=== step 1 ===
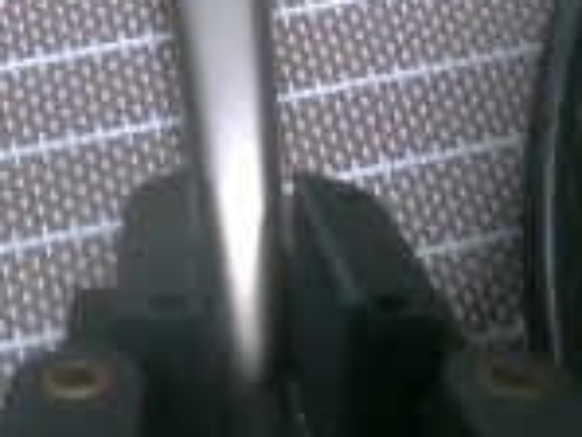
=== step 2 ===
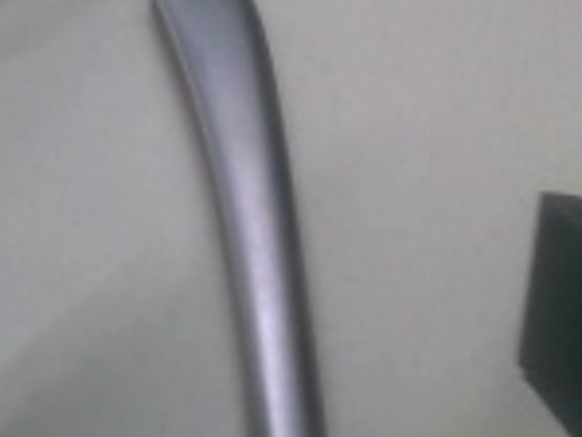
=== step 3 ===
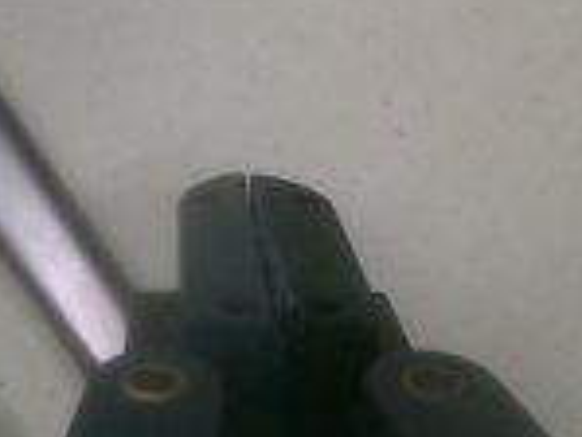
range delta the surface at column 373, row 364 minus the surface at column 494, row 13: -0.057 metres
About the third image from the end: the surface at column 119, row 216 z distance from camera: 0.108 metres
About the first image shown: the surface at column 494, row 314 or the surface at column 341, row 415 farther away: The surface at column 494, row 314
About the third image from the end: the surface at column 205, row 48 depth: 0.102 metres
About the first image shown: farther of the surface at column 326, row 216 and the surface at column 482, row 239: The surface at column 482, row 239
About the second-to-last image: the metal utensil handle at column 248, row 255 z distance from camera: 0.143 metres
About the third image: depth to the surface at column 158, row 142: 0.121 metres
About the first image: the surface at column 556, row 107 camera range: 0.100 metres
